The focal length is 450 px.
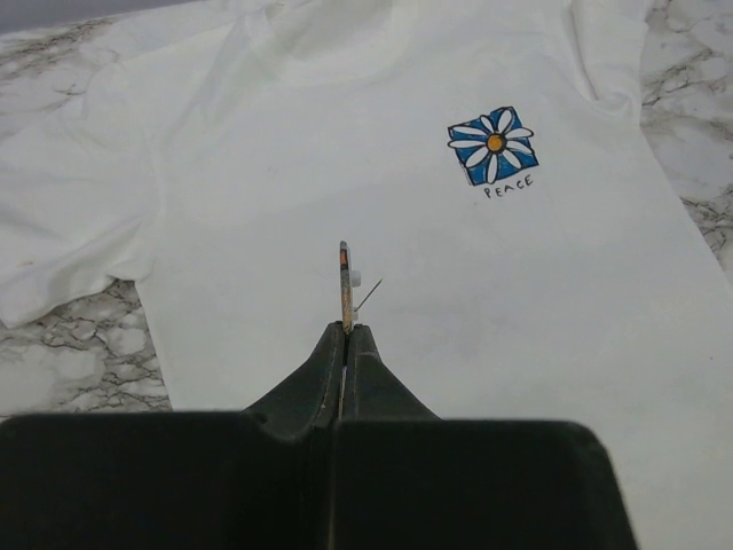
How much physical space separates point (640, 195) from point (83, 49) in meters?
0.568

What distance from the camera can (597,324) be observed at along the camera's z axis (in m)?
0.385

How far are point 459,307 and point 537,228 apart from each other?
10.8cm

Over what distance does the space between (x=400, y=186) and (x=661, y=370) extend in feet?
0.904

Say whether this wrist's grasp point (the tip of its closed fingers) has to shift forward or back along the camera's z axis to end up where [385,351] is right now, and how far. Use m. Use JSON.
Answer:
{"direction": "forward", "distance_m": 0.219}

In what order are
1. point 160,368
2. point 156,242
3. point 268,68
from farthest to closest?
point 268,68, point 156,242, point 160,368

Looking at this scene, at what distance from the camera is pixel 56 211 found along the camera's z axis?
391 millimetres

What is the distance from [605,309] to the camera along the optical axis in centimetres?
38.9

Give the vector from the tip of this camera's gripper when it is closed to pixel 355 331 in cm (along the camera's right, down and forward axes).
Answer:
(0.2, -0.3, -1.2)

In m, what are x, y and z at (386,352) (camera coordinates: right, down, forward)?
(0.014, 0.059, 0.368)

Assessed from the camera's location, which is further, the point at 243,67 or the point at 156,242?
the point at 243,67

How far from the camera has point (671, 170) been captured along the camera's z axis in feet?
1.435

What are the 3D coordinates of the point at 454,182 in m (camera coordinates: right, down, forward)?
(0.079, -0.091, 0.419)

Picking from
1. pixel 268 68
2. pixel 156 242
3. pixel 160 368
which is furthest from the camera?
pixel 268 68

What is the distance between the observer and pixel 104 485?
0.031 metres

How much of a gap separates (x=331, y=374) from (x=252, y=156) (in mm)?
358

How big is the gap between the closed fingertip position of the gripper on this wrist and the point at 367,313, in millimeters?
228

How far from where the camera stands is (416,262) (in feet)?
1.289

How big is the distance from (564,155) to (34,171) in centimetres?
49.4

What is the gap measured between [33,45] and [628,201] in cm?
60.4

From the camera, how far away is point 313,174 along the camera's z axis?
413 mm

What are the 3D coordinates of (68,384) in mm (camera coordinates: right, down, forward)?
(-237, 82, 349)

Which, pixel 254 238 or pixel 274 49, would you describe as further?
pixel 274 49

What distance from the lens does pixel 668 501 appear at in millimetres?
345

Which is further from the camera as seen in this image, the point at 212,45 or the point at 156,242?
the point at 212,45

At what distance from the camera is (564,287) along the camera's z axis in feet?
1.291

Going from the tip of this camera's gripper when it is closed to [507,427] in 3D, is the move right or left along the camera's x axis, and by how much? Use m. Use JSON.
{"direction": "right", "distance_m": 0.017}
